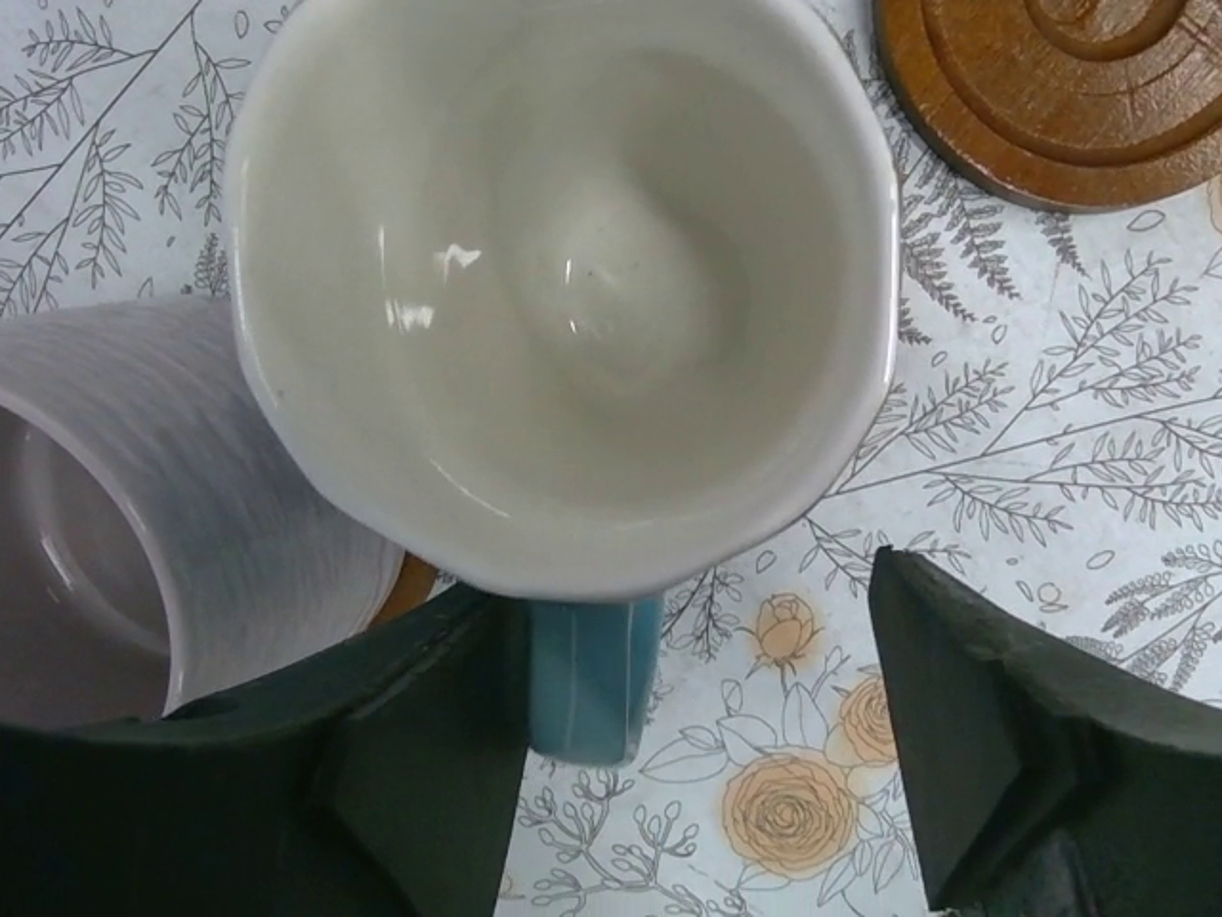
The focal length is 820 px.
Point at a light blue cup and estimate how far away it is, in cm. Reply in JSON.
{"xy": [562, 287], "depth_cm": 11.4}
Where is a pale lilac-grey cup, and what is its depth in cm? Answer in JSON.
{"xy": [84, 518], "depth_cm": 21.5}
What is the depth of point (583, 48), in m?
0.099
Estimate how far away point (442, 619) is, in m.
0.103
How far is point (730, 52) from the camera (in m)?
0.095
